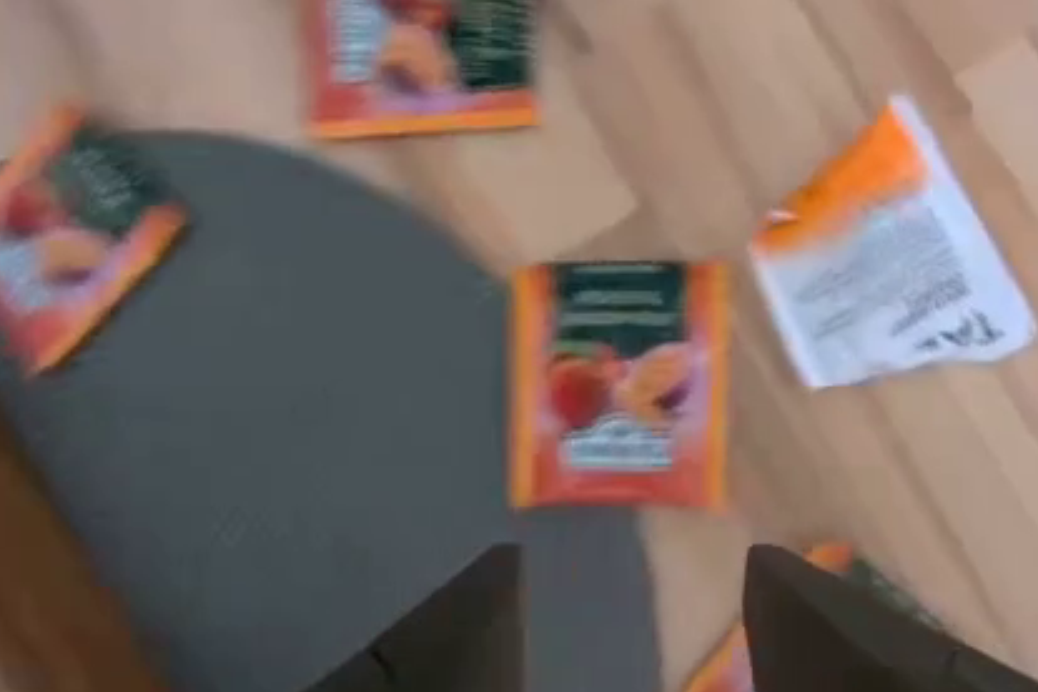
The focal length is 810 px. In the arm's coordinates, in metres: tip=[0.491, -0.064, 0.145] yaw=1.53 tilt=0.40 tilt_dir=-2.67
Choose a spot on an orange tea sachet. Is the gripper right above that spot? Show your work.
Orange tea sachet: pixel (618, 339)
Where the gripper would land: (693, 498)
Error right in the image ≈ -0.024 m
Error up in the image ≈ 0.048 m
Image right, in the arm's axes = (cos(yaw), sin(yaw)) = (cos(1.53), sin(1.53)) = (0.041, 0.999)
Image up, in the arm's axes = (-sin(yaw), cos(yaw)) = (-0.999, 0.041)
Move = error right * image right + error up * image up = -0.024 * (0.041, 0.999) + 0.048 * (-0.999, 0.041) = (-0.049, -0.022) m
Target = tip + move = (0.491, -0.064) + (-0.049, -0.022) = (0.442, -0.086) m
Distance to move = sqrt((-0.049)^2 + (-0.022)^2) = 0.054 m
Lined up (within 0.02 m)? 0.054 >= 0.02, so no
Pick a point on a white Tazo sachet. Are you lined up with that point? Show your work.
White Tazo sachet: pixel (886, 282)
Where the gripper would land: (693, 498)
Error right in the image ≈ 0.055 m
Error up in the image ≈ 0.064 m
Image right, in the arm's axes = (cos(yaw), sin(yaw)) = (cos(1.53), sin(1.53)) = (0.041, 0.999)
Image up, in the arm's axes = (-sin(yaw), cos(yaw)) = (-0.999, 0.041)
Move = error right * image right + error up * image up = 0.055 * (0.041, 0.999) + 0.064 * (-0.999, 0.041) = (-0.062, 0.058) m
Target = tip + move = (0.491, -0.064) + (-0.062, 0.058) = (0.429, -0.006) m
Distance to move = sqrt((-0.062)^2 + 0.058^2) = 0.085 m
Lined up (within 0.02 m)? 0.085 >= 0.02, so no
